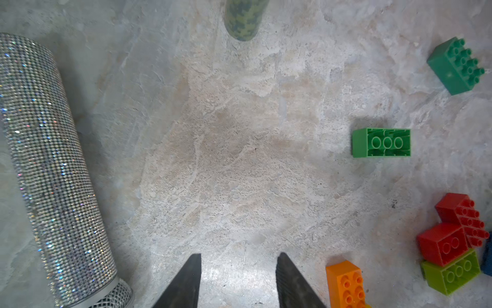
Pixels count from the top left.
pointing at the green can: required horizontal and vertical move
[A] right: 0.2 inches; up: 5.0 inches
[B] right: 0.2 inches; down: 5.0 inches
A
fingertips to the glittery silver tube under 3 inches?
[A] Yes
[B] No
B
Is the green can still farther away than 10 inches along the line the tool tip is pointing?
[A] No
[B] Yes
A
